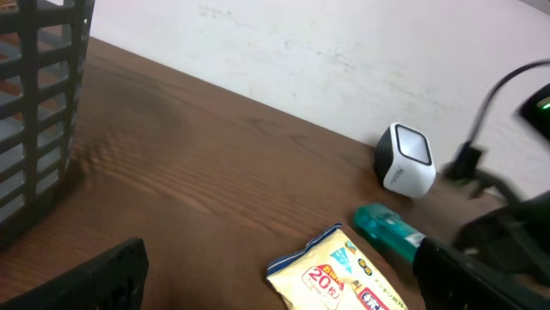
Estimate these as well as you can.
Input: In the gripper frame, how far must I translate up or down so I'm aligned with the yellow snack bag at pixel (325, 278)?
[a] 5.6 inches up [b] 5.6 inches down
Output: [b]
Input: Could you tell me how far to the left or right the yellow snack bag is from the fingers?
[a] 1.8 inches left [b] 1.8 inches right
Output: [b]
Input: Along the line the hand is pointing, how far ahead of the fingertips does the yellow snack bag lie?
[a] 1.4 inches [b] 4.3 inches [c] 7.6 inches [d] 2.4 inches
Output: [b]
